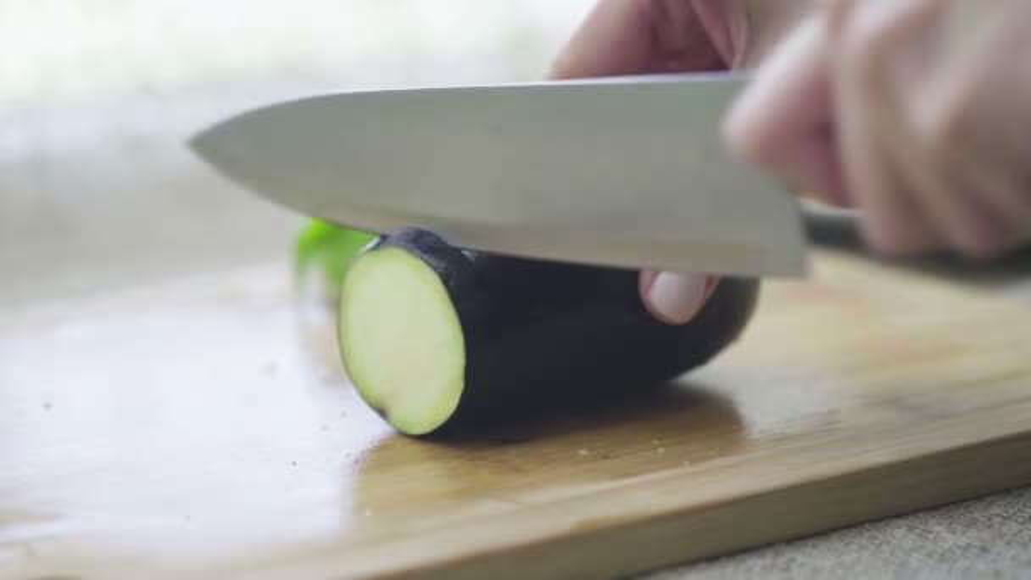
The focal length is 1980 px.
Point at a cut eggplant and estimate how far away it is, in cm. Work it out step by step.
Location: (507, 331)
Edge pixels: (338, 331), (738, 334)
Size in the image = √((738 − 338)² + (334 − 331)²) = 400 px
Actual size ≈ 11.7 cm
Distance from the camera = focal length × actual size / size in the image = 1980 × 11.7 / 400 = 57.9 cm
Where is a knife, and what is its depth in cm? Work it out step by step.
Location: (526, 170)
Edge pixels: (190, 139), (801, 206)
Size in the image = √((801 − 190)² + (206 − 139)²) = 615 px
Actual size ≈ 16.9 cm
Distance from the camera = focal length × actual size / size in the image = 1980 × 16.9 / 615 = 54.4 cm
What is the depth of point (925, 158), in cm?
45.9
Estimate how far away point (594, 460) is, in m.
0.555
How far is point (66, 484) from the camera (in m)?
0.565
